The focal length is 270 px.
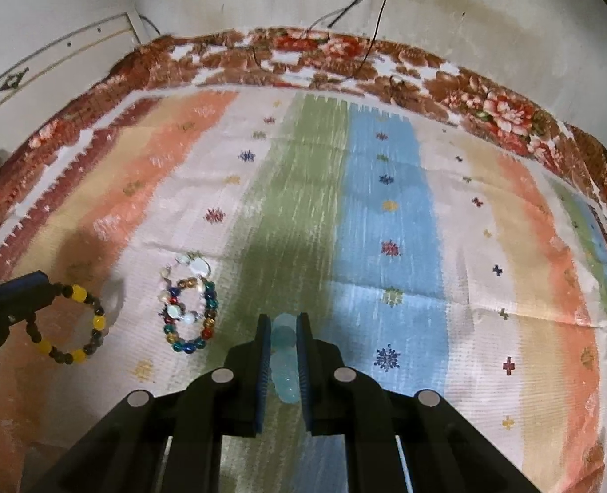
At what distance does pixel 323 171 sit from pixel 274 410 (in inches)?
11.13

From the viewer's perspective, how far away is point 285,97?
0.48m

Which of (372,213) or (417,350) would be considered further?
(372,213)

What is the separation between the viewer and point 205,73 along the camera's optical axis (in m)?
0.57

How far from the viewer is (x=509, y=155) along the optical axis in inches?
18.48

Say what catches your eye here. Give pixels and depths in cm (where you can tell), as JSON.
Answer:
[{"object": "yellow-and-dark beaded bracelet", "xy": [76, 326]}, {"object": "striped cloth", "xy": [391, 219], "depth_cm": 30.2}]

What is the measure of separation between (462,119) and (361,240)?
52.7 cm

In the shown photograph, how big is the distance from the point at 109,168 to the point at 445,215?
1.605 feet

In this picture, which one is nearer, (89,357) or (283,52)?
(89,357)

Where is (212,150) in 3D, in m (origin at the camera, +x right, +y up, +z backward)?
(-0.130, 0.140, -0.362)

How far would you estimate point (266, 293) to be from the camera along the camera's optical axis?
23.6cm

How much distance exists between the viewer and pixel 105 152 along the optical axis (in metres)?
0.36

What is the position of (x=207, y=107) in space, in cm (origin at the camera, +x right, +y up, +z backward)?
(-17.9, 26.8, -44.9)

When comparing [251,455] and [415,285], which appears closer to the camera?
[251,455]

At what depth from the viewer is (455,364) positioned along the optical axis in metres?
0.20

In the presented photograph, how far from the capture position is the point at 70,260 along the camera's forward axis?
0.23m

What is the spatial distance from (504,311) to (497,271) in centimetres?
5.2

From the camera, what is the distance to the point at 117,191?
304 millimetres
